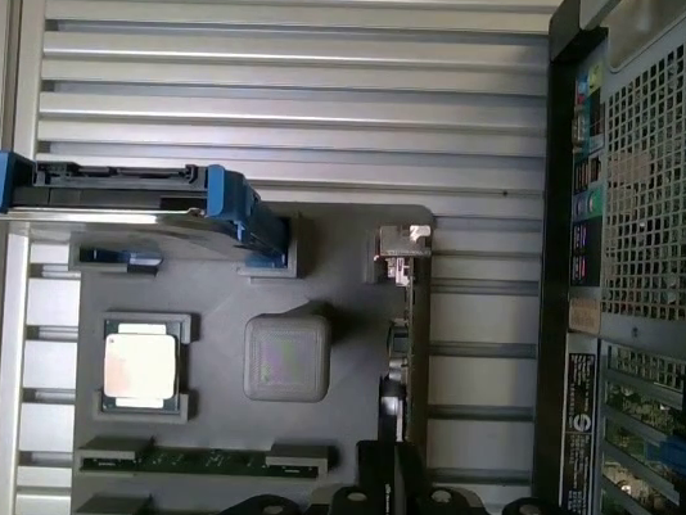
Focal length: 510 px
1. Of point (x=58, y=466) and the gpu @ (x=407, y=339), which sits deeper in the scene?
The more distant is point (x=58, y=466).
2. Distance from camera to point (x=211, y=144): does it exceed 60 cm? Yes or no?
no
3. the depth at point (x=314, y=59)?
About 32.3 cm from the camera.
